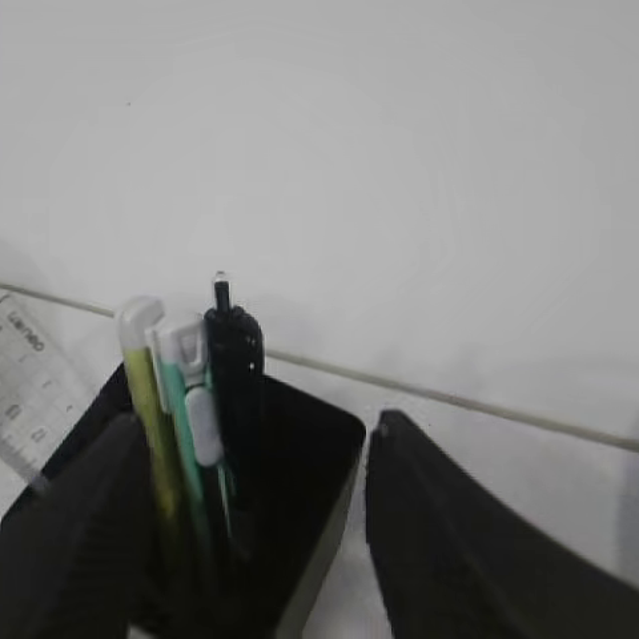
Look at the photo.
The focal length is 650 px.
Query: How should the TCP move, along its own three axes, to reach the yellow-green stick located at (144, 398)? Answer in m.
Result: 0.031m left, 0.034m down, 0.063m forward
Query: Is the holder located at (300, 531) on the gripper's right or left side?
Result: Right
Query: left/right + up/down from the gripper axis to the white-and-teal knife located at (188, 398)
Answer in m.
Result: 0.018m left, 0.031m down
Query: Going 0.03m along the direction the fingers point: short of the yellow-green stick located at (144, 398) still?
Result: Yep
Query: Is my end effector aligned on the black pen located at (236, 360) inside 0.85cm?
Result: Nope
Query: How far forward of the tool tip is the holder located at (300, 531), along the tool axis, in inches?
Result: Approximately 1.6in
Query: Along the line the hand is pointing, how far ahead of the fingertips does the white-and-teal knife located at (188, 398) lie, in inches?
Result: Approximately 2.3in
